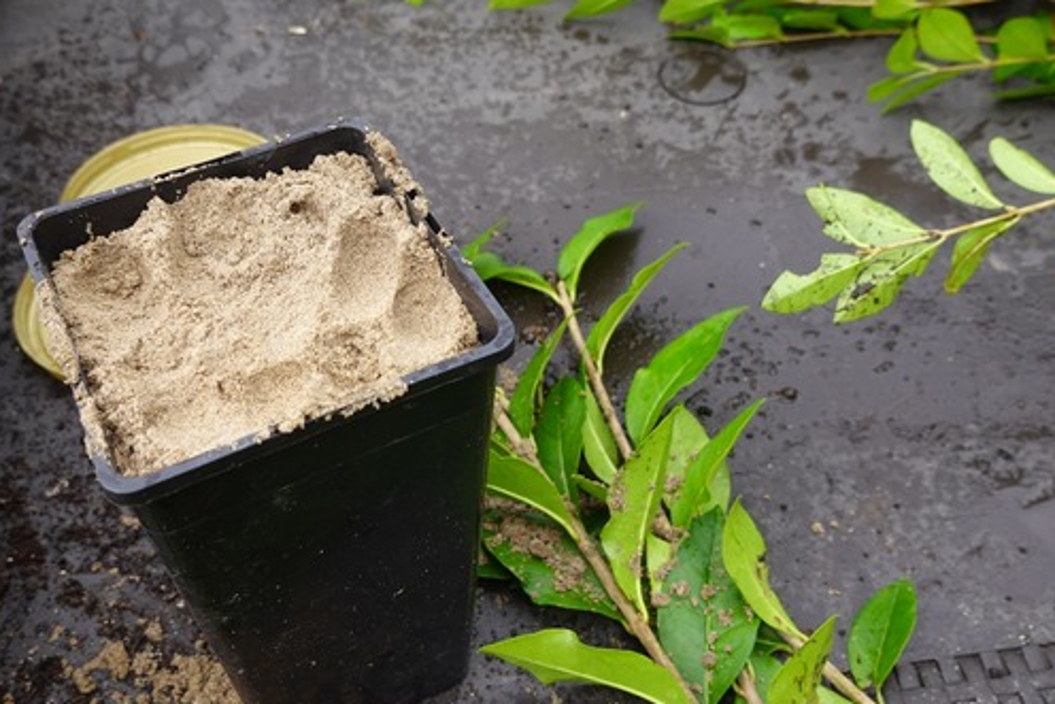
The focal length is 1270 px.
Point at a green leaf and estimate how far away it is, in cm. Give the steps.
Pixel: (594, 668)
Endpoints: (483, 647), (688, 698)
Apparent span = sqrt((688 - 483)^2 + (698 - 647)^2) = 211 px
Real span ≈ 5.9 cm
Distance from the camera = focal length * real span / apparent span = 1270 * 5.9 / 211 = 35.5 cm
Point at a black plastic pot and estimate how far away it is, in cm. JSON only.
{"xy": [322, 509], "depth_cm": 30.6}
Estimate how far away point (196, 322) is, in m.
0.31
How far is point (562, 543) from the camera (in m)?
0.41
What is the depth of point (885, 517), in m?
0.43
